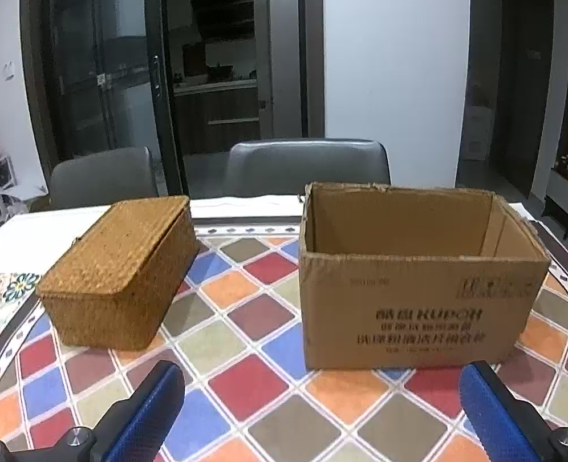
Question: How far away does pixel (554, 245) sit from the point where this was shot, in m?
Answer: Approximately 0.521 meters

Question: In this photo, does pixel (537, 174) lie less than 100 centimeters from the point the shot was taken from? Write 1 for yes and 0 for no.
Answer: 0

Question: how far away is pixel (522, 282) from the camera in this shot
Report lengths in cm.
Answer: Approximately 25.6 centimeters

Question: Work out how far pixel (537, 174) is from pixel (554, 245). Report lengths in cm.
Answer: Approximately 230.3 centimeters

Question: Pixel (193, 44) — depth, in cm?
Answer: Approximately 332.2 centimeters

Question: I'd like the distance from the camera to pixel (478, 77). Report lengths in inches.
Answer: Approximately 115.7 inches

